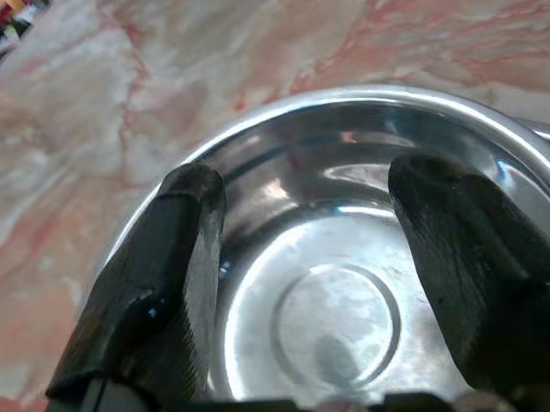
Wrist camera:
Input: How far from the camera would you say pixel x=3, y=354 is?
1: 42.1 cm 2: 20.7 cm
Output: 2
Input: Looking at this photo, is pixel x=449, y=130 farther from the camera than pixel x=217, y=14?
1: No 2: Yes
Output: 1
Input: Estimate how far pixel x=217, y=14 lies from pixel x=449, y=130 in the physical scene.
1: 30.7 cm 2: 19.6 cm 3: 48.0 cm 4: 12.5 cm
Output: 1
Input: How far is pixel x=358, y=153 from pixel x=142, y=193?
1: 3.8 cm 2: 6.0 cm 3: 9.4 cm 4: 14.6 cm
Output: 4
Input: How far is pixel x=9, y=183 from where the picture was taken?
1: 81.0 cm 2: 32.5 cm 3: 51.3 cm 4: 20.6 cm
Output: 2
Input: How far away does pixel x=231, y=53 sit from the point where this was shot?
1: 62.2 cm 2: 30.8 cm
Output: 2
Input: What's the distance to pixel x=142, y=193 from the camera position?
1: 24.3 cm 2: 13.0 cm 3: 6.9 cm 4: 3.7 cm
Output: 1
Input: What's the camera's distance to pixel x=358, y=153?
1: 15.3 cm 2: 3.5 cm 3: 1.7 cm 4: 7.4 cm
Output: 1
